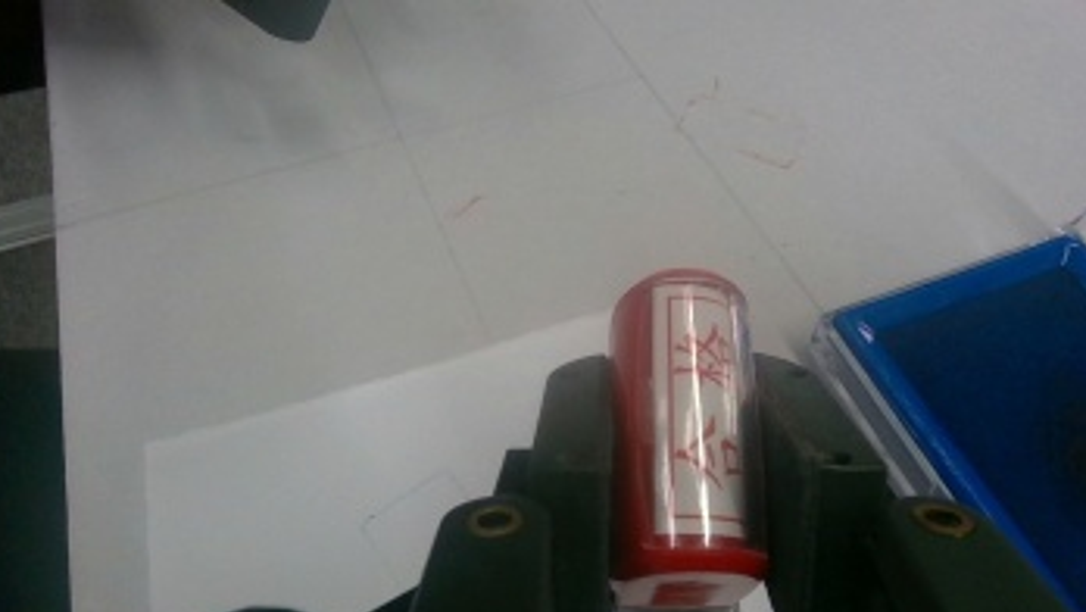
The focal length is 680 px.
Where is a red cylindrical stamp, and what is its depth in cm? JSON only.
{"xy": [688, 535], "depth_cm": 8.2}
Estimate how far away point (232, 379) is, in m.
0.178
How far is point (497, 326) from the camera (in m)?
0.192
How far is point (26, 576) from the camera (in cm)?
21.2
